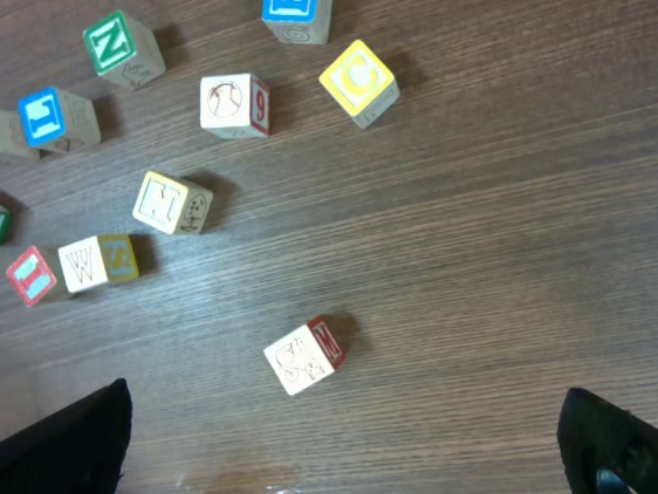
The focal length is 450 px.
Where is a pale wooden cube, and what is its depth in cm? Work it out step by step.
Position in the image: (235, 95)
Opposite edges: (200, 106), (269, 106)
Span in the image = 269 − 200 = 69 px
Physical span ≈ 3.9 cm
Distance from the camera = focal length × physical span ÷ span in the image = 450 × 3.9 ÷ 69 = 25.4 cm
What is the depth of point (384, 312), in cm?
26.3
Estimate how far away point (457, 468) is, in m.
0.256
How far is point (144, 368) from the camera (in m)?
0.299
